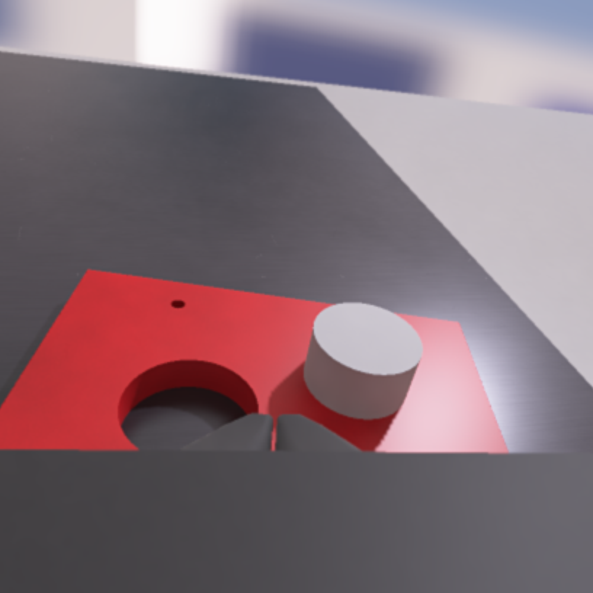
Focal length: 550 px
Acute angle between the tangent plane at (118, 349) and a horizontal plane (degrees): 0
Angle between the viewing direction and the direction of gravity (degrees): 56
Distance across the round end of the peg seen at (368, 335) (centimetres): 5
